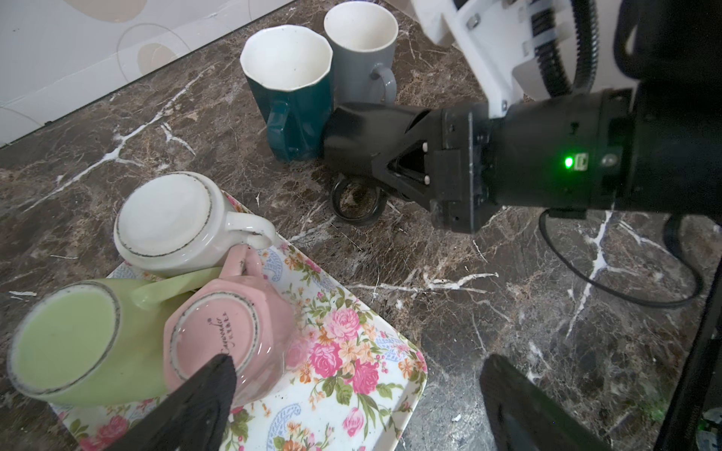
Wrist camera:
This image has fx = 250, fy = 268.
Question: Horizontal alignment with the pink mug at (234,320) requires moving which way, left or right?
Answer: left

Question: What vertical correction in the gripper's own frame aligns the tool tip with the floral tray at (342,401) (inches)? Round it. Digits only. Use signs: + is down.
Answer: 6

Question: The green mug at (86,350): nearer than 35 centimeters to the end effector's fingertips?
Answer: Yes.

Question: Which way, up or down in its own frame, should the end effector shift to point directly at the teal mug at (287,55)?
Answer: up

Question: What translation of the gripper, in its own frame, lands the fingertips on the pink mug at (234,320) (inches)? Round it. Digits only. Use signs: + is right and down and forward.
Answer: -3, 1, 2

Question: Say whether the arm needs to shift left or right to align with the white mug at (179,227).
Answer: left

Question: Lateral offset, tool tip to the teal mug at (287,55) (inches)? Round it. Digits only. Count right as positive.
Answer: -3

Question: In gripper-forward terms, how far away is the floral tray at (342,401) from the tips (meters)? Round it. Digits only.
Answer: 0.07

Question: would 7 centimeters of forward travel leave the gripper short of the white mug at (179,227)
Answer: Yes.

